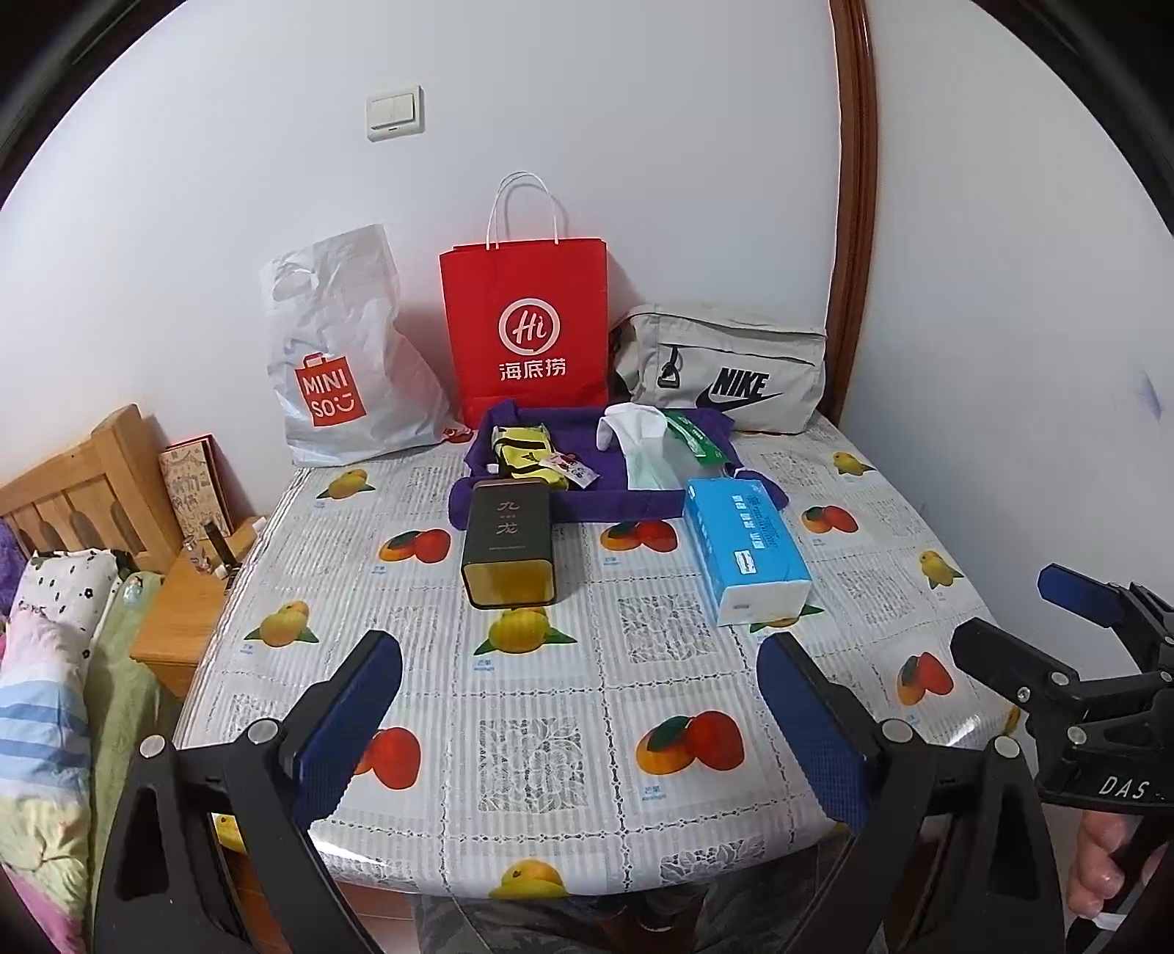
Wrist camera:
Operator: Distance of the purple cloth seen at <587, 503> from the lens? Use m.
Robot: 0.494 m
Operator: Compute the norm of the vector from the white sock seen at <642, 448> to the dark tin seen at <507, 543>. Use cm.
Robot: 22.8 cm
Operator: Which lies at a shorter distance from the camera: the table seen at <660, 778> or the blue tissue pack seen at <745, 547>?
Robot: The table
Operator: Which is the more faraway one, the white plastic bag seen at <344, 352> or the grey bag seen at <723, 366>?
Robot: The grey bag
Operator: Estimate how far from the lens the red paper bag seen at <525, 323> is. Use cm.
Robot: 58.9 cm
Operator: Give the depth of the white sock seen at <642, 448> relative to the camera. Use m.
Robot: 0.538 m
